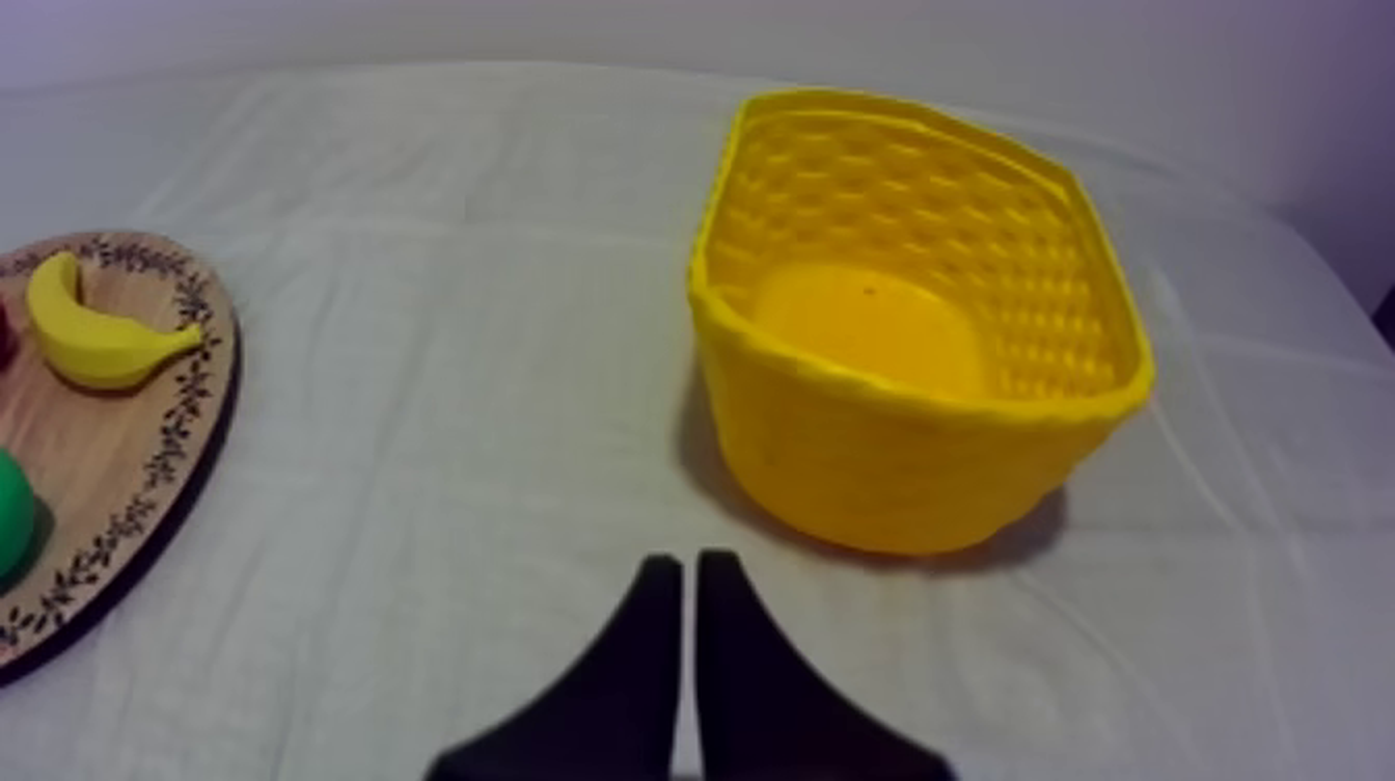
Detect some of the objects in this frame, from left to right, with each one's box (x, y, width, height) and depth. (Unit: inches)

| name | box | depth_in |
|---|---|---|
| round wooden tray | [0, 233, 239, 450] | 10.7 |
| yellow toy banana | [27, 251, 174, 139] | 11.3 |
| yellow plastic basket | [689, 91, 465, 464] | 16.9 |

